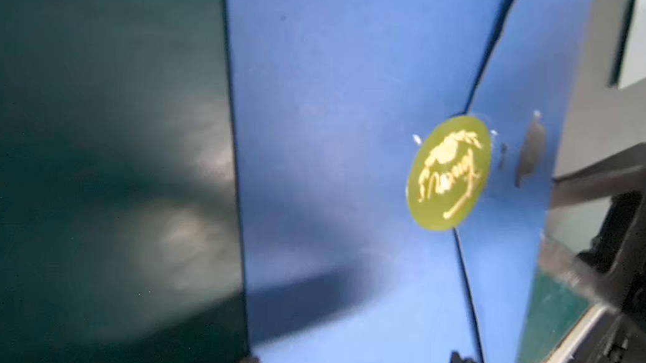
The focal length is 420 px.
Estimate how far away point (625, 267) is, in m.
0.17
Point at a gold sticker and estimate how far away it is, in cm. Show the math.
Pixel: (449, 174)
Endpoints: (425, 227), (474, 117)
Size in pixels = √((474 - 425)² + (227 - 117)²) = 120 px
Real size ≈ 3.4 cm
Depth = focal length · real size / size in pixels = 420 · 3.4 / 120 = 11.9 cm
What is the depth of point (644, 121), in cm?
26.5
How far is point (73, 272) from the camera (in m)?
0.06
